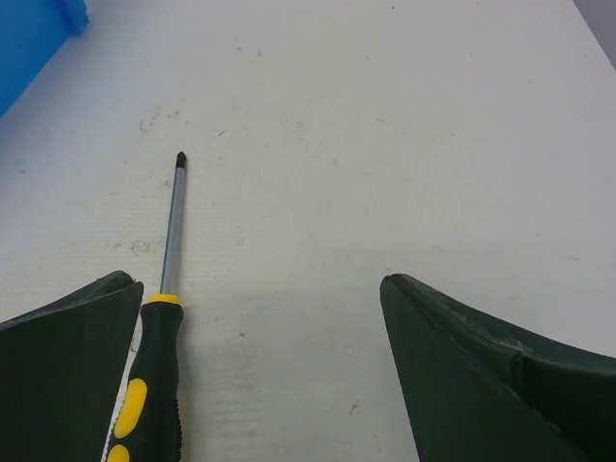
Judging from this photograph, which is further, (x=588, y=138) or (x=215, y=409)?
(x=588, y=138)

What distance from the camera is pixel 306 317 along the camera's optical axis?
217 mm

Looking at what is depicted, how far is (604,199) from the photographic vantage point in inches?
10.59

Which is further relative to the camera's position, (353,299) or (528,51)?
(528,51)

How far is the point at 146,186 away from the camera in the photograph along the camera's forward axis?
247mm

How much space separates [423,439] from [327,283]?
0.116 meters

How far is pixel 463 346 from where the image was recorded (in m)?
0.095

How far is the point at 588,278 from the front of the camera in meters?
0.242

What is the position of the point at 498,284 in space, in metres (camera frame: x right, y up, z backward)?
(0.101, -0.029, -0.236)

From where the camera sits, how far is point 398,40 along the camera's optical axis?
32.8cm

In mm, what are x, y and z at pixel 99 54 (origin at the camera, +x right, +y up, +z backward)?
(-156, 132, -299)

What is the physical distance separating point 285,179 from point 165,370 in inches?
5.16

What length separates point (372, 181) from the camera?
26.2cm

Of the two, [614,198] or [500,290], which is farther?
[614,198]

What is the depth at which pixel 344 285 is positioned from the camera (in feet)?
0.748

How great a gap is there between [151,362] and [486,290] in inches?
6.85

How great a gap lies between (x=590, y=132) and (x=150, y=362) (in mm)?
307
